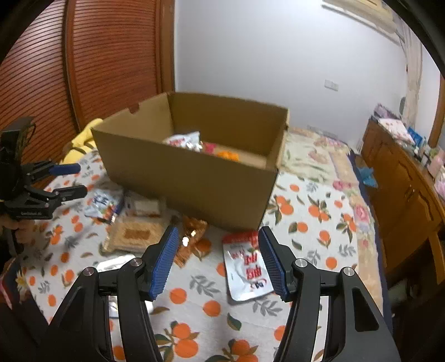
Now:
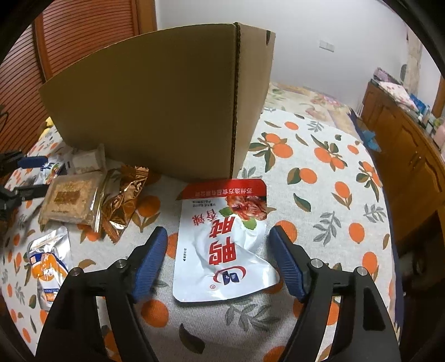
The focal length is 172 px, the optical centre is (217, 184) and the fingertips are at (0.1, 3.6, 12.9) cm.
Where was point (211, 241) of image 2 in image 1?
[246, 267]
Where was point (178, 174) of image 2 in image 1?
[220, 224]
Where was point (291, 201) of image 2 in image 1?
[289, 244]
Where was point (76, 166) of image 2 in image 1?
[137, 208]
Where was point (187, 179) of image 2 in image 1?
[226, 228]
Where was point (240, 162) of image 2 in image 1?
[261, 218]
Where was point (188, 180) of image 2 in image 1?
[228, 229]
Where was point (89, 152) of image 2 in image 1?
[150, 200]
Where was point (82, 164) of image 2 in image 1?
[144, 209]
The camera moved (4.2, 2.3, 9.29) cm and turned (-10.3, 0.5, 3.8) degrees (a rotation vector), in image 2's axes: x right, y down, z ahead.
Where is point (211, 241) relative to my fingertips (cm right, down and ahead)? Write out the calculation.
In image 1: (246, 267)
Lens distortion: too large to triangulate
Estimated depth: about 10.8 cm
Right of the camera = (x - centre x) * depth / focal length = (211 - 217) * 10.8 / 172 = -0.4 cm
Down from the camera = (y - centre y) * depth / focal length = (241 - 184) * 10.8 / 172 = 3.6 cm
Offset = (right, down, depth) - fingertips = (-0.4, 3.6, 10.8) - (0.1, 3.6, 12.9) = (-0.5, 0.0, -2.1) cm
Between the fingers? yes
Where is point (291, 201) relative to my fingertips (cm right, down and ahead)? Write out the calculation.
In image 1: (289, 244)
Lens distortion: too large to triangulate
Estimated depth: about 13.8 cm
Right of the camera: about 6.3 cm
Down from the camera: about 1.4 cm
Offset = (right, down, depth) - fingertips = (6.3, 1.4, 13.8) - (0.1, 3.6, 12.9) = (6.2, -2.2, 0.9) cm
Between the fingers? no
